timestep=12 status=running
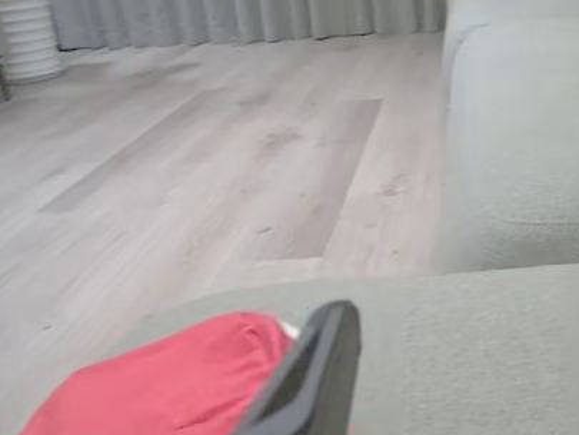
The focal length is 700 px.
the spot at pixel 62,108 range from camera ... 2.91 metres
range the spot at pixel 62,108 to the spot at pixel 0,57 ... 0.37 metres
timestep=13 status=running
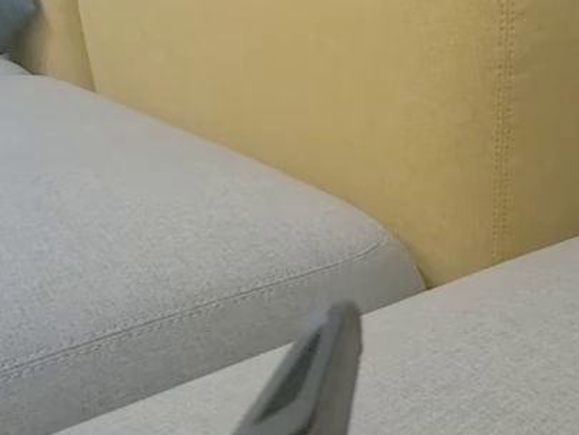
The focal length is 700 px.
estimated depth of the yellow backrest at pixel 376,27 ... 0.66 metres
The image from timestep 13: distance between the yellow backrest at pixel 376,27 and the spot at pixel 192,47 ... 0.43 metres
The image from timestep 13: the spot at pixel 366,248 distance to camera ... 0.61 metres
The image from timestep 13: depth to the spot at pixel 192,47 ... 1.04 metres
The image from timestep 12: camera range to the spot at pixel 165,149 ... 2.21 metres
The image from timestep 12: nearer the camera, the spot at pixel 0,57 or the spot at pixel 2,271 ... the spot at pixel 2,271
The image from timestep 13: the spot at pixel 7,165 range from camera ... 0.77 metres
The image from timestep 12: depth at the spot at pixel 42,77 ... 3.44 metres
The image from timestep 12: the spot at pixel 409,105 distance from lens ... 2.36 metres
